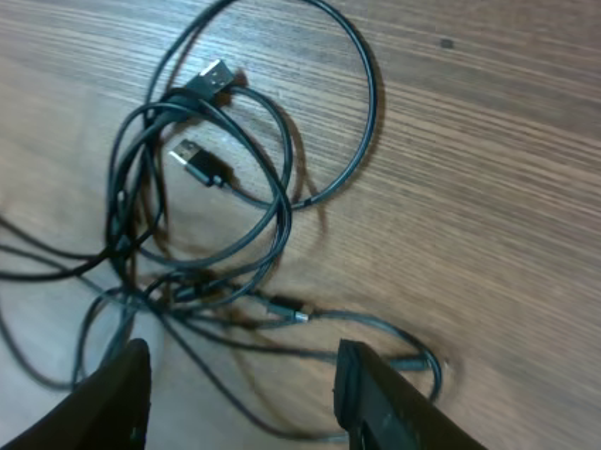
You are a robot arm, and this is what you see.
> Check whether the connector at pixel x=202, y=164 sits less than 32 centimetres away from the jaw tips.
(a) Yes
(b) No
a
